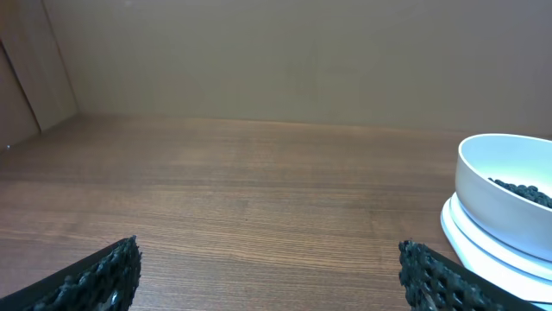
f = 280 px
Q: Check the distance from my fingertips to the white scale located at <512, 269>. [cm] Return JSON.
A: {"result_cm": 29.3}
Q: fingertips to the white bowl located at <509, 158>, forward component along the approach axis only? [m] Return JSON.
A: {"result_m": 0.240}
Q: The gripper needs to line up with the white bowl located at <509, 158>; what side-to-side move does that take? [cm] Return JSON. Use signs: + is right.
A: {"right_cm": 29.0}
